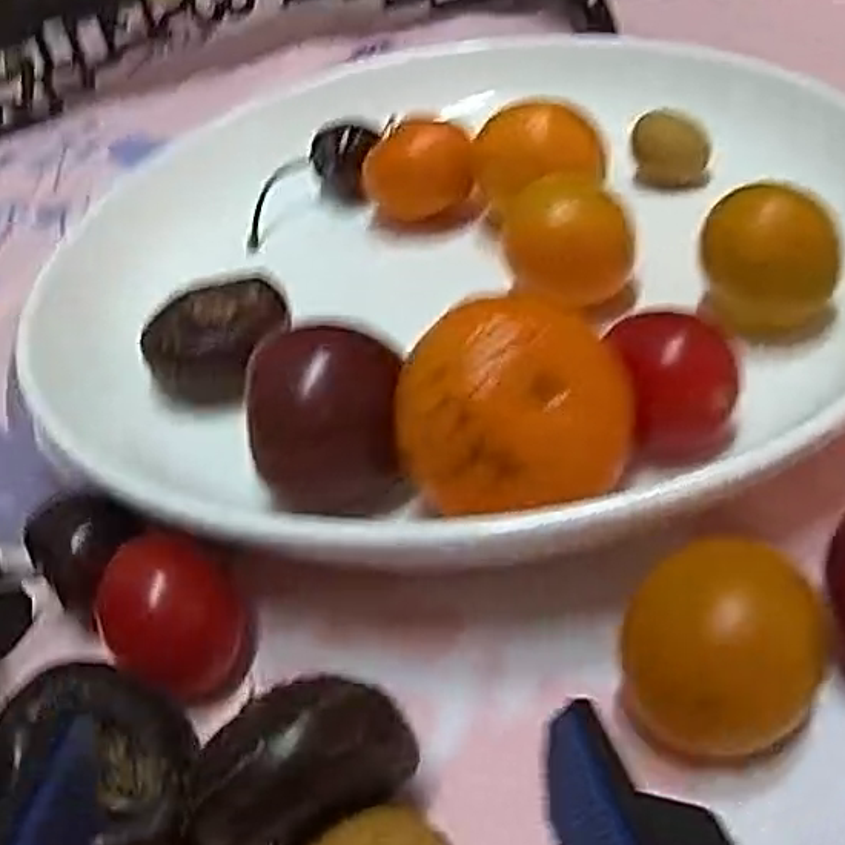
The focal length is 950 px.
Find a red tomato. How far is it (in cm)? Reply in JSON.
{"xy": [174, 619], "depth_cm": 17.7}
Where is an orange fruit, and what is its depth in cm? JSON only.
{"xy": [515, 404], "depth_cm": 16.2}
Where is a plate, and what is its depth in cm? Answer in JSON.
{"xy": [166, 231], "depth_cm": 30.6}
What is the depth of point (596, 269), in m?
0.221
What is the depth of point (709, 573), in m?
0.141
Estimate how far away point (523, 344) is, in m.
0.166
